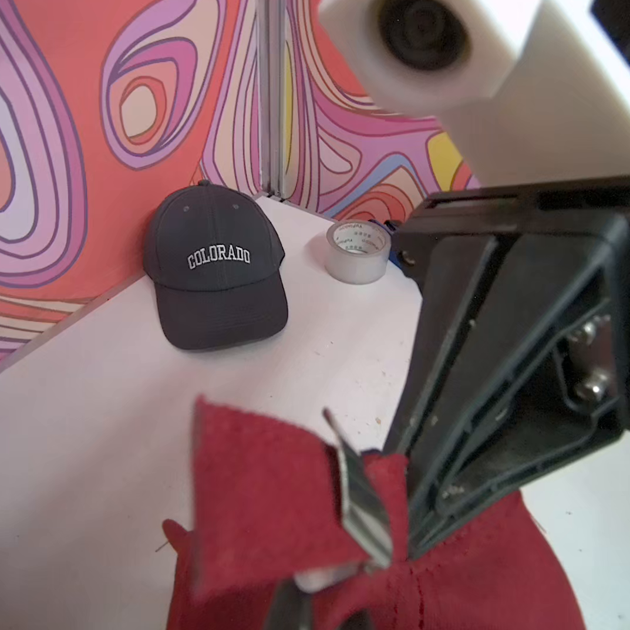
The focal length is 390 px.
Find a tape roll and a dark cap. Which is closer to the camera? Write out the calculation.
Tape roll: at (359, 241), depth ≈ 61.2 cm
Dark cap: at (214, 249), depth ≈ 49.3 cm
Depths: 49.3 < 61.2
Closer: dark cap
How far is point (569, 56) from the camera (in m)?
0.084
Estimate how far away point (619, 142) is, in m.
0.096
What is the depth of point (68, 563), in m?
0.315
